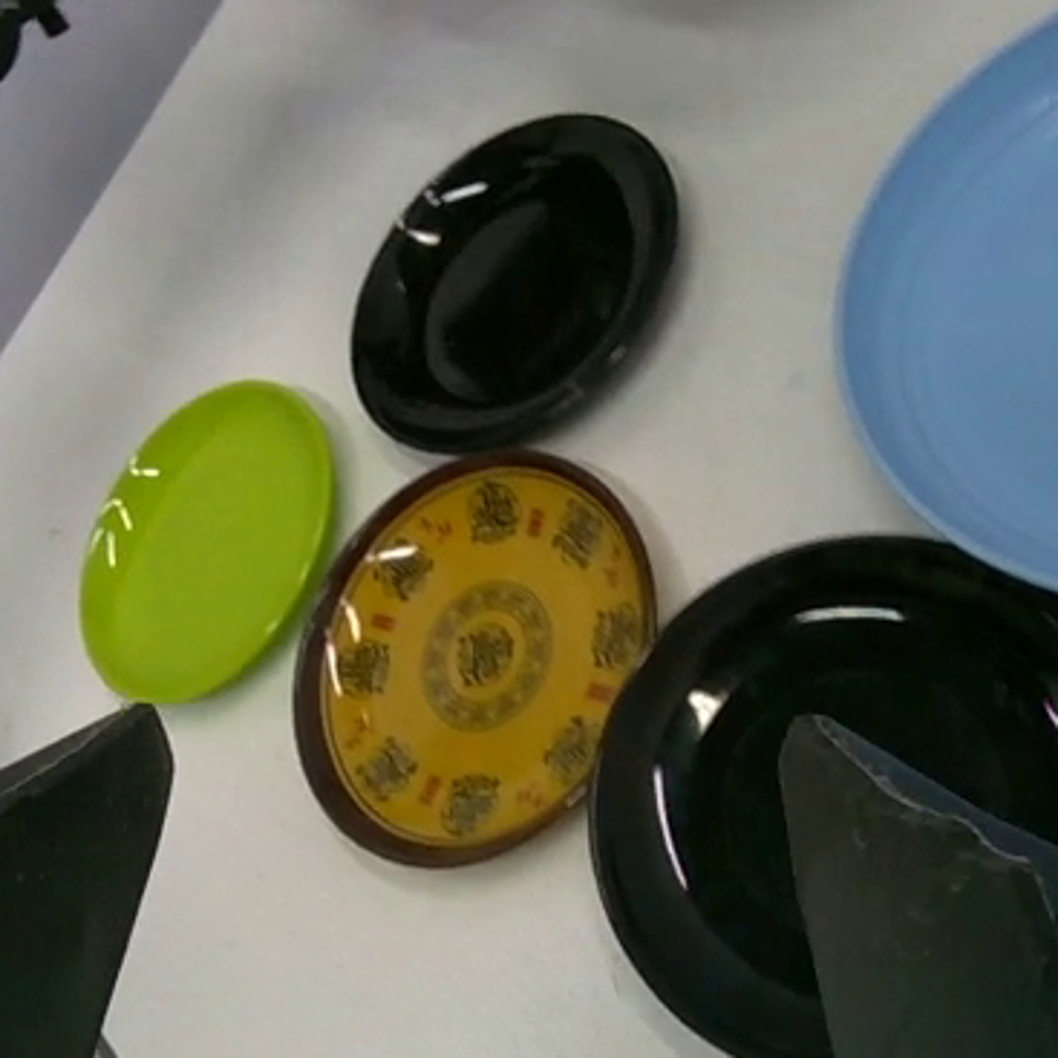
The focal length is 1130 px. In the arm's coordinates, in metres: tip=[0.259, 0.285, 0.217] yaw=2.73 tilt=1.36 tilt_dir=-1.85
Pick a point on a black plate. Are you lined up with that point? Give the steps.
Black plate: at (923, 684)
Spot straight below the gripper: (890, 946)
Gap right in the image ~ 0.020 m
Gap up in the image ~ 0.069 m
Image right, in the arm's axes = (cos(yaw), sin(yaw)) = (cos(2.73), sin(2.73)) = (-0.916, 0.400)
Image up, in the arm's axes = (-sin(yaw), cos(yaw)) = (-0.400, -0.916)
Move = gap right * image right + gap up * image up = 0.020 * (-0.916, 0.400) + 0.069 * (-0.400, -0.916) = (-0.046, -0.055) m
Target = tip + move = (0.259, 0.285) + (-0.046, -0.055) = (0.213, 0.230) m
Length of the move = sqrt((-0.046)**2 + (-0.055)**2) = 0.072 m
Lined up (within 0.02 m)? 0.072 >= 0.02, so no
